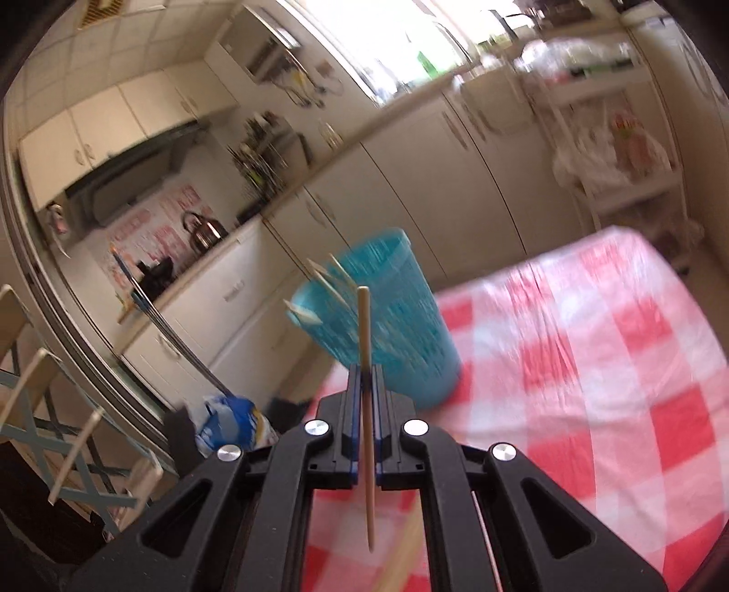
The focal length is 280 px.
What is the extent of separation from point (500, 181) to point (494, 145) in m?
0.13

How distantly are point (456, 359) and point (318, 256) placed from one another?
1.28 metres

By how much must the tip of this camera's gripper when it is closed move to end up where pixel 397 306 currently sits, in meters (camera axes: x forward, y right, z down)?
(0.089, 0.023, -0.035)

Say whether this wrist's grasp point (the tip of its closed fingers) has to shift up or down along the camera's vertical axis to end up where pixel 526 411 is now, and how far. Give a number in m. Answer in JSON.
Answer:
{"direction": "down", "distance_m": 0.057}

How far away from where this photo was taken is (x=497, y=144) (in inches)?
28.80

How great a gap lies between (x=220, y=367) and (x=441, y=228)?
1.14m

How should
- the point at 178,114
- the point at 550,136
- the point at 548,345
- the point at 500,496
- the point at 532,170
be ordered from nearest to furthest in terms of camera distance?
the point at 500,496, the point at 548,345, the point at 550,136, the point at 532,170, the point at 178,114

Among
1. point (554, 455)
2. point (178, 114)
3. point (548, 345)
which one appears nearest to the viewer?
point (554, 455)

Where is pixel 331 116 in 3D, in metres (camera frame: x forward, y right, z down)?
(1.399, -0.210, -1.130)

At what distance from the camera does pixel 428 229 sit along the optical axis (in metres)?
1.09

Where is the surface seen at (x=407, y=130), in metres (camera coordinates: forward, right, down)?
(0.840, 0.141, -0.612)

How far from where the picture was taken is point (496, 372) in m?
0.26

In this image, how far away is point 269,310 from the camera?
139.3 centimetres

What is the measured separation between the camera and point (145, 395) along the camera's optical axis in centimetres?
85.8

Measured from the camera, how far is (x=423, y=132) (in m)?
0.82

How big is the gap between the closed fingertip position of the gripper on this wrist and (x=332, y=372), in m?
0.32

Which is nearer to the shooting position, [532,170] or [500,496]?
[500,496]

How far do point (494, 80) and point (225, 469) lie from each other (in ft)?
2.77

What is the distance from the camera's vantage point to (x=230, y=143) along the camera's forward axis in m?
1.69

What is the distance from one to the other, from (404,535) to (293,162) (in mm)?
1894

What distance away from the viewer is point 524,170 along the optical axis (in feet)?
2.44

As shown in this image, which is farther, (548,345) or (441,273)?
(441,273)

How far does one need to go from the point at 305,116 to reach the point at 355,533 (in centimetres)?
191.9

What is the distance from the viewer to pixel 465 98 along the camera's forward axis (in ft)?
2.02

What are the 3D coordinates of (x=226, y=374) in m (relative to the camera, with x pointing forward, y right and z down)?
(1.156, -0.648, 0.321)

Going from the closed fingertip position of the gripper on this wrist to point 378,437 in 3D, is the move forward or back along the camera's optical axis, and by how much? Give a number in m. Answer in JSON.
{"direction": "back", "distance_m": 0.049}
